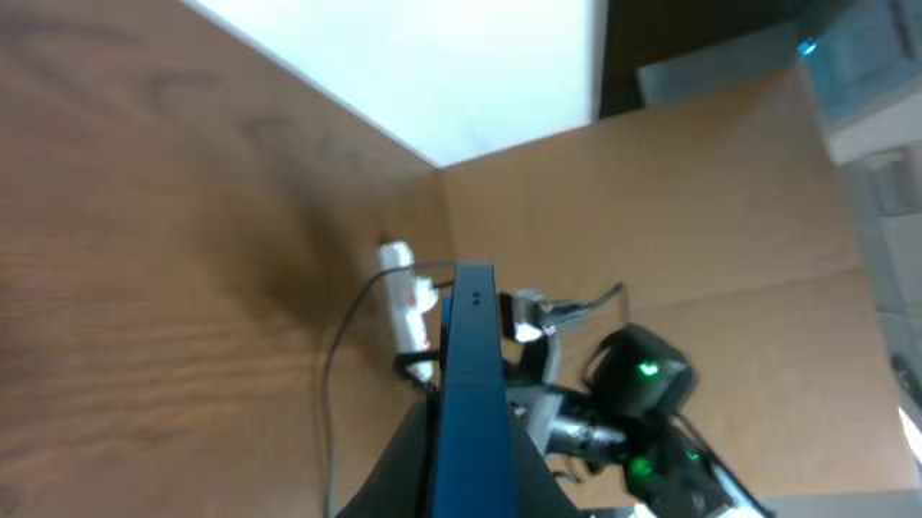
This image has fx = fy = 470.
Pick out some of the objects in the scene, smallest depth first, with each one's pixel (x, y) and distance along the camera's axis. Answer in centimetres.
- brown cardboard panel: [188, 223], 35.6 cm
- brown cardboard panel: [731, 190], 93.1 cm

